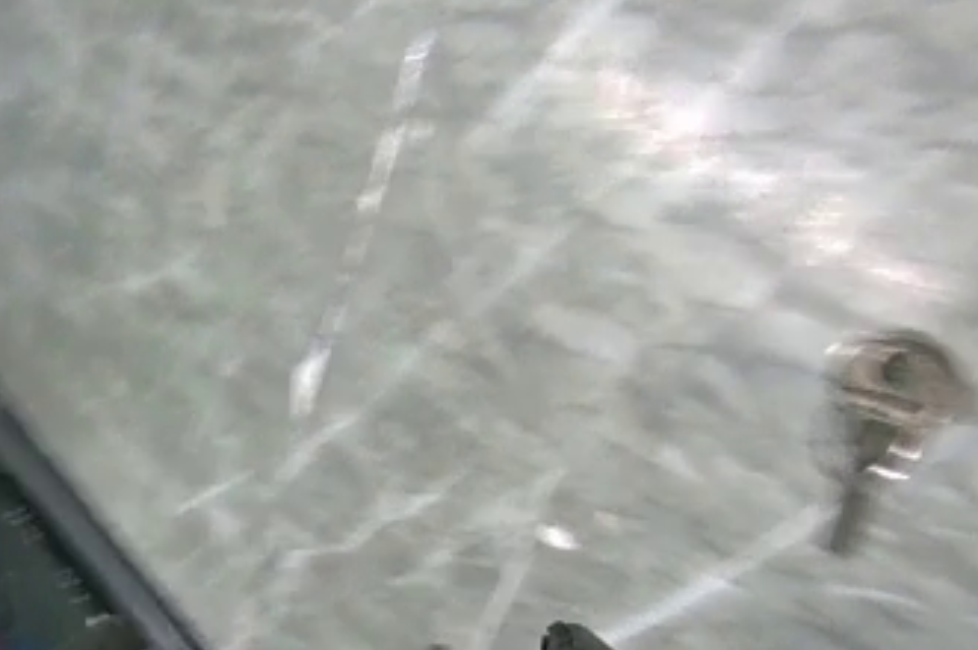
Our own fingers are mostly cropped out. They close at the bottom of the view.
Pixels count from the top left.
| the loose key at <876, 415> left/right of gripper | right |
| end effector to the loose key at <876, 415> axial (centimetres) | 6 |
